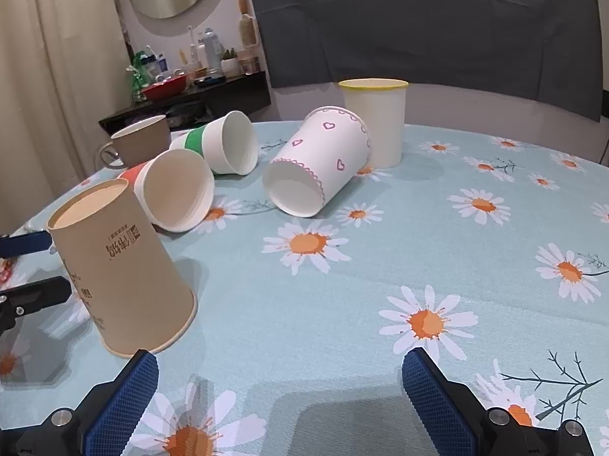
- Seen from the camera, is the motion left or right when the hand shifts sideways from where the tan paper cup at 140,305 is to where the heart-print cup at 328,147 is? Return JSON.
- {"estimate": "right"}
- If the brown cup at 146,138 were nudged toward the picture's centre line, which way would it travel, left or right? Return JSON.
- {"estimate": "right"}
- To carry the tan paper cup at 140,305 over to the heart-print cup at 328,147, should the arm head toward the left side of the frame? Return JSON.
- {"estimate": "no"}
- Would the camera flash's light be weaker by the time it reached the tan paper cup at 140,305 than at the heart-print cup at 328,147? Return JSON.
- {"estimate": "no"}
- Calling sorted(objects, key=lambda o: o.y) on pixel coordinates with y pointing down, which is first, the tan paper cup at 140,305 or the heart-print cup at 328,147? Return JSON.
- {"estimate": "the heart-print cup"}
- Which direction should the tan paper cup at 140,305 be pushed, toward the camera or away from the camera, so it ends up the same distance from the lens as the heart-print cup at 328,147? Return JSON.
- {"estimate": "away from the camera"}
